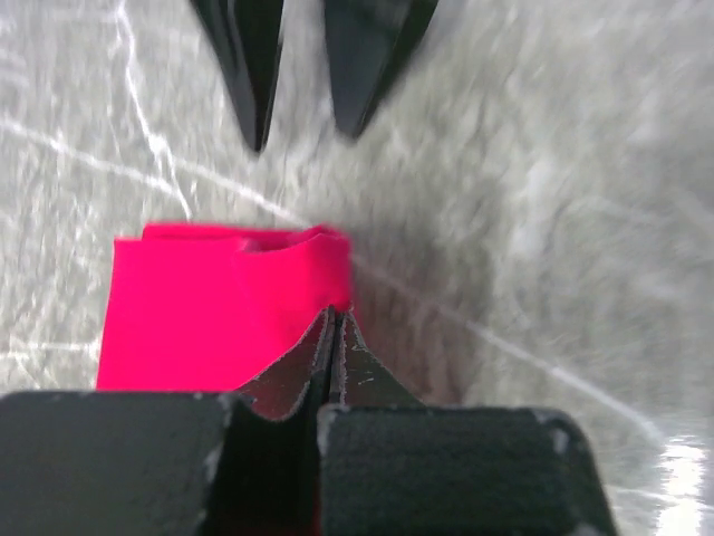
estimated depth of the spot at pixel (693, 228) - 178 millimeters
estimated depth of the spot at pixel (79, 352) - 315 millimeters
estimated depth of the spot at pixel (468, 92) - 226 millimeters
